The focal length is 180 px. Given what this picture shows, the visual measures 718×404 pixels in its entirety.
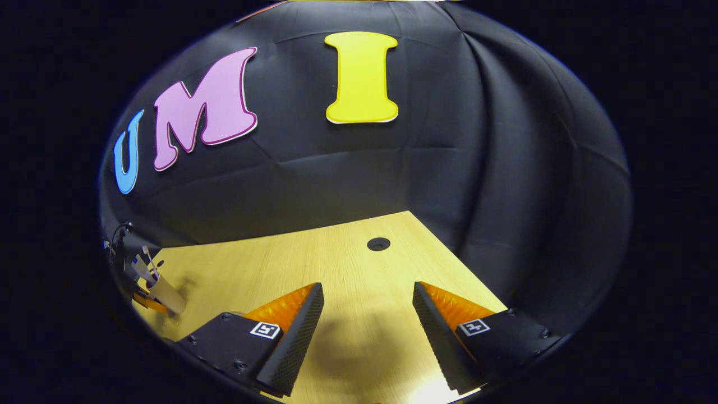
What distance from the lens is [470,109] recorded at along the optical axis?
1.228ft

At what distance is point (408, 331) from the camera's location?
0.595ft

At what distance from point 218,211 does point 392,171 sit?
0.50 m

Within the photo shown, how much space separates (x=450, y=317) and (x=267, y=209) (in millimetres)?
466

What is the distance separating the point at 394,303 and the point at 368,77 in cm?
50.9

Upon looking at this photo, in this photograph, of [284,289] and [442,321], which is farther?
[284,289]

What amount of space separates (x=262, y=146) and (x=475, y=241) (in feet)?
2.13

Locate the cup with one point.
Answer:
[164, 293]

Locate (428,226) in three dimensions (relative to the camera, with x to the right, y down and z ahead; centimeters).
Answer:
(21.7, 7.1, 53.7)

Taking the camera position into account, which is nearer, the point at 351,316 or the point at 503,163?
the point at 351,316

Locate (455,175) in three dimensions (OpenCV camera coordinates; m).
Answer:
(0.272, -0.103, 0.457)

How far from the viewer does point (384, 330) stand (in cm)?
19.0

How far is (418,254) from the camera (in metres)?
0.34

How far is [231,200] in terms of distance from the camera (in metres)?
0.39

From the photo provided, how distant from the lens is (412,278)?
0.28 m

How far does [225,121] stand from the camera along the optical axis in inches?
10.79

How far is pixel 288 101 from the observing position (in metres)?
0.30

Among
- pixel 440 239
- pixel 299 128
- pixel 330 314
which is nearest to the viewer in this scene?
pixel 330 314
